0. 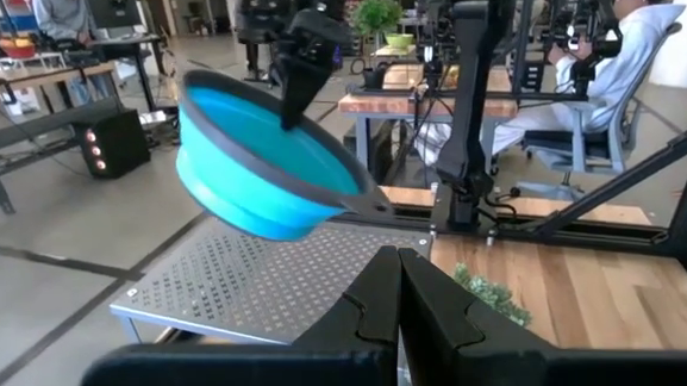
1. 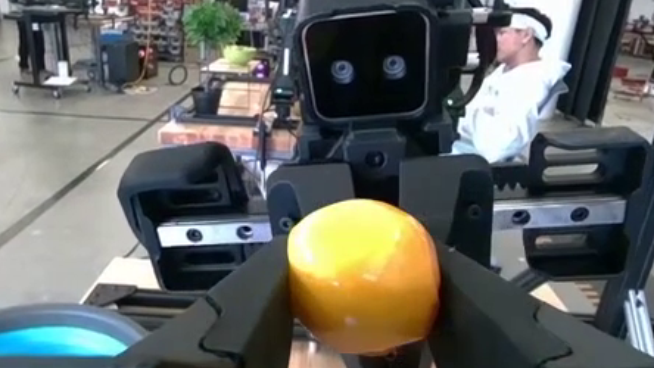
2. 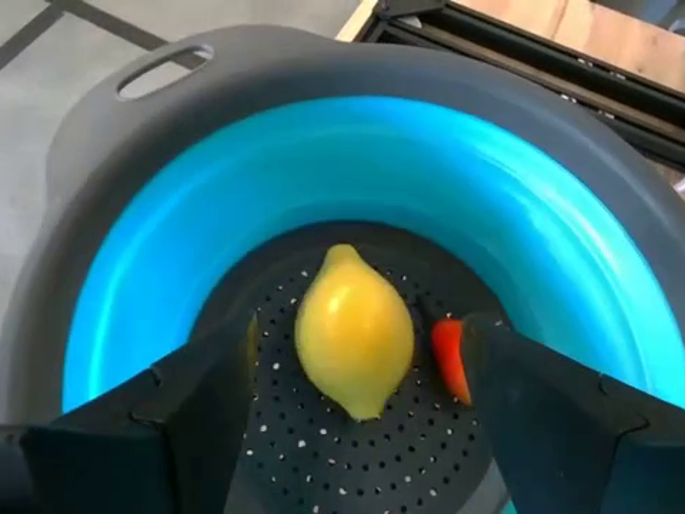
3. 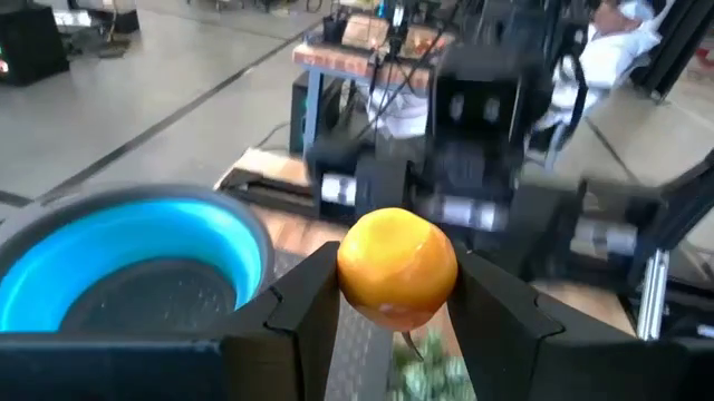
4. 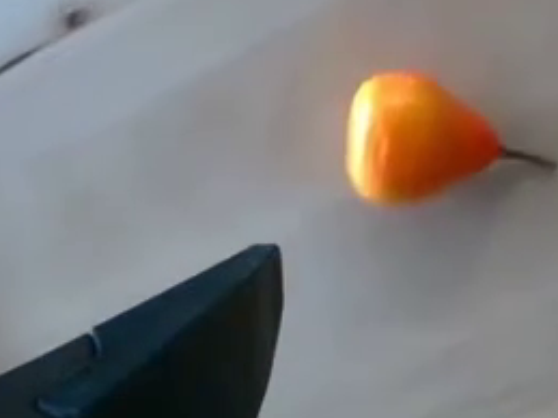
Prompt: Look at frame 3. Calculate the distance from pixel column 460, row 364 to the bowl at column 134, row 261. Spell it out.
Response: thirty-two centimetres

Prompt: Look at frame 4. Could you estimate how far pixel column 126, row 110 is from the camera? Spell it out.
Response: nineteen centimetres

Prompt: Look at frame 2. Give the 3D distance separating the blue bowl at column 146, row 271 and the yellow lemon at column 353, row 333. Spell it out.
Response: seven centimetres

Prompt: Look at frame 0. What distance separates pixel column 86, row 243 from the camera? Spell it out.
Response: two hundred forty-five centimetres

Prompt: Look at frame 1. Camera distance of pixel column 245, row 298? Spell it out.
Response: seven centimetres

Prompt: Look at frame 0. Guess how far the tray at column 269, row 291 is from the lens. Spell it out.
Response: forty-three centimetres

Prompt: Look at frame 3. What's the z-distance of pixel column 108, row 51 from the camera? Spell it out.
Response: three hundred thirty-six centimetres

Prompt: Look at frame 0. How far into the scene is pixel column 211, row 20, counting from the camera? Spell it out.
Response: five hundred seventy-eight centimetres

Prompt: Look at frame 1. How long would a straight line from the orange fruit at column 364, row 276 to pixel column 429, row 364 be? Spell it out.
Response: five centimetres

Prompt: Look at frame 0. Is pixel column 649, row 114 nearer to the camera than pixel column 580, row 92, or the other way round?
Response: pixel column 580, row 92

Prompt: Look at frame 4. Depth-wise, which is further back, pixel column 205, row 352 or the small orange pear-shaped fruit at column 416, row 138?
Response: the small orange pear-shaped fruit at column 416, row 138

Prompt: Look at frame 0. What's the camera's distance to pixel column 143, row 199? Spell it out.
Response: two hundred ninety-five centimetres

